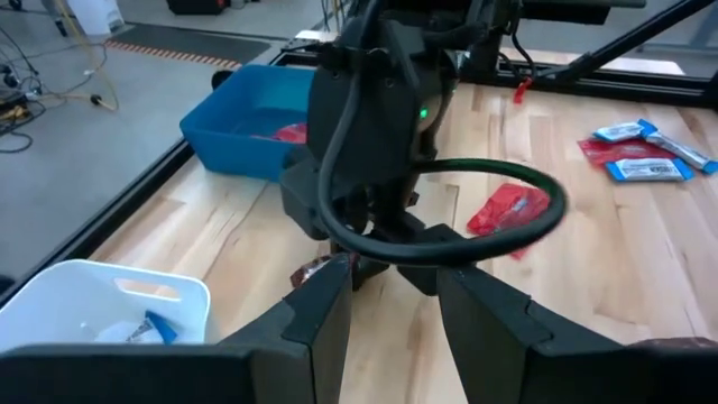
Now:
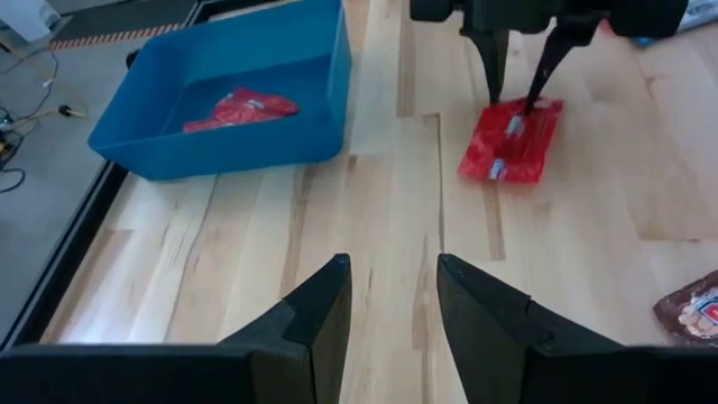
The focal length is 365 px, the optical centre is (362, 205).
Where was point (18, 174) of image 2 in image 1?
[25, 140]
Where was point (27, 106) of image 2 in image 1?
[61, 85]
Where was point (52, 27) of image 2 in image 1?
[113, 29]
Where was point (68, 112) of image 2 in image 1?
[98, 102]
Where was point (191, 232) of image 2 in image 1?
[236, 218]
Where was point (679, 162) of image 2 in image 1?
[630, 267]
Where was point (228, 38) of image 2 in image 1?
[306, 84]
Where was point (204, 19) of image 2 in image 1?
[283, 64]
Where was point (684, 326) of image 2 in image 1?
hidden
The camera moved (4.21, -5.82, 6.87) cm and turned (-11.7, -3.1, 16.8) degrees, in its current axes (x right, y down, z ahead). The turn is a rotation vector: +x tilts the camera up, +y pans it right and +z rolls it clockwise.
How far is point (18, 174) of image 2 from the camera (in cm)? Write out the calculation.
Same point in image 1: (25, 140)
Lens distortion: small
Without the rotation = (25, 140) rotated by (11.7, 3.1, -16.8) degrees = (36, 164)
Shift in x = 36 - 18 = 18 px
Pixels from centre = 36 - 362 = -326 px
Depth = (focal length * move right - pixels from centre * move ahead) / shift = (365 * 4.21 - (-326) * 6.87) / 18 = (1536.65 - (-2239.62)) / 18 = 3776.27 / 18 = 209.8 cm
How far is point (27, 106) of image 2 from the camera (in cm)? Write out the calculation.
Same point in image 1: (61, 85)
Lens distortion: small
Without the rotation = (61, 85) rotated by (11.7, 3.1, -16.8) degrees = (42, 100)
Shift in x = 42 - 27 = 15 px
Pixels from centre = 42 - 362 = -320 px
Depth = (focal length * move right - pixels from centre * move ahead) / shift = (365 * 4.21 - (-320) * 6.87) / 15 = (1536.65 - (-2198.4)) / 15 = 3735.05 / 15 = 249.0 cm
